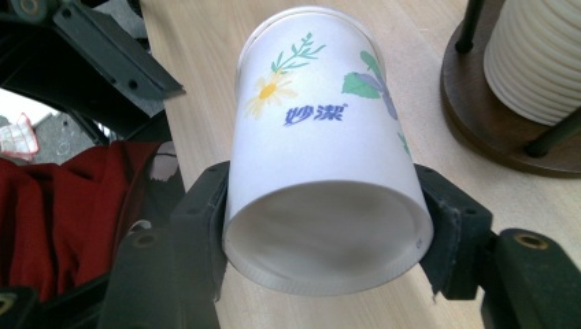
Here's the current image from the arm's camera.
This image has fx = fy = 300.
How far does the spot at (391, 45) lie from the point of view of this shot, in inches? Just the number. 7.4
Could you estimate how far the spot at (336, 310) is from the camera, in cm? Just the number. 16.4
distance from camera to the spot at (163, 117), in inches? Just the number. 17.7
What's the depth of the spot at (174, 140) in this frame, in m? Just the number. 0.235
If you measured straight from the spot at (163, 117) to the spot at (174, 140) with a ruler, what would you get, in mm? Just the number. 242
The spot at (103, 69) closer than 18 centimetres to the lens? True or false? true
